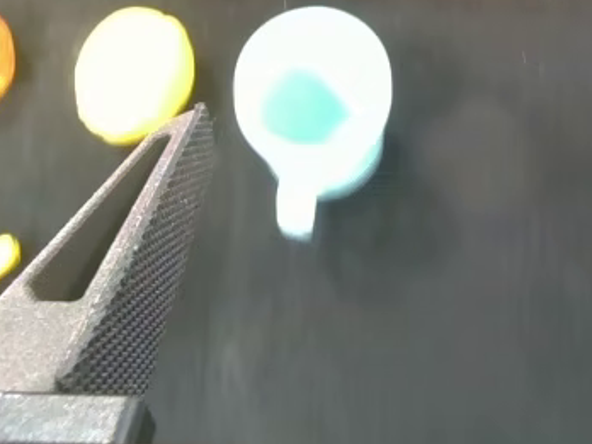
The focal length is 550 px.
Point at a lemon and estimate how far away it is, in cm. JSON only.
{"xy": [133, 74], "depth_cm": 33.1}
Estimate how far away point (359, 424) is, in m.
0.318
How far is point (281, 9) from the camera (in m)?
0.399
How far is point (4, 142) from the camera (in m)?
0.364
